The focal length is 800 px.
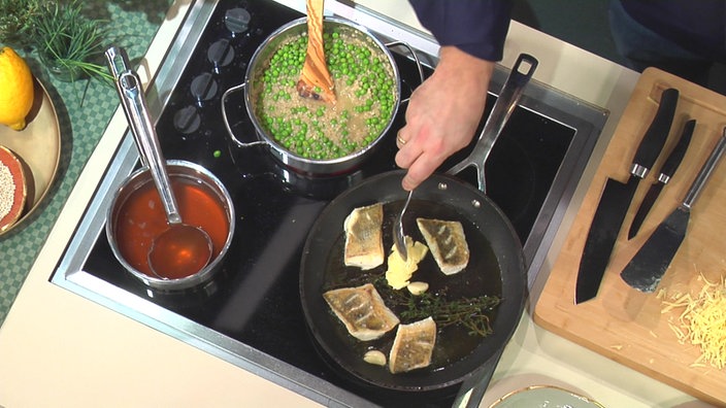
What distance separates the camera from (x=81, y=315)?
1.55 m

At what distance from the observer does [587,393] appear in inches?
61.1

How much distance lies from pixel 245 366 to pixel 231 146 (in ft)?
1.50

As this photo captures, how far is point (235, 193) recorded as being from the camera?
1.64m

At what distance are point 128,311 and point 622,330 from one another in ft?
3.11

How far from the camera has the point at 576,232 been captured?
153cm

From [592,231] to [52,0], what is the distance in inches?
48.3

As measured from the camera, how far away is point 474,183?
165cm

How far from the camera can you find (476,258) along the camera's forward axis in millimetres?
1596

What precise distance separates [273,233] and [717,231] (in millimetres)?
880

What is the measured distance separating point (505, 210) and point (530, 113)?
0.22m

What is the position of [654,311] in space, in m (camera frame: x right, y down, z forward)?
(0.55, 0.20, 1.51)

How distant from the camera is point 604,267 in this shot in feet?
4.97

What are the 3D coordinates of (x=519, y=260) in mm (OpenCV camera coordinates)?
(300, 108, 1529)

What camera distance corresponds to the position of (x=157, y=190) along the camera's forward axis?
5.08 ft

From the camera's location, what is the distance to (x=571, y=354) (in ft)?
5.15

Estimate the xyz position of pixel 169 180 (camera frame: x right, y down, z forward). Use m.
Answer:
(-0.36, -0.04, 1.50)

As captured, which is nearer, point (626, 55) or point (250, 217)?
point (250, 217)

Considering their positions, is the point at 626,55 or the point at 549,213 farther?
the point at 626,55

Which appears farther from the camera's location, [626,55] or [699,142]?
[626,55]

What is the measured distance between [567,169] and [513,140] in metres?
0.13
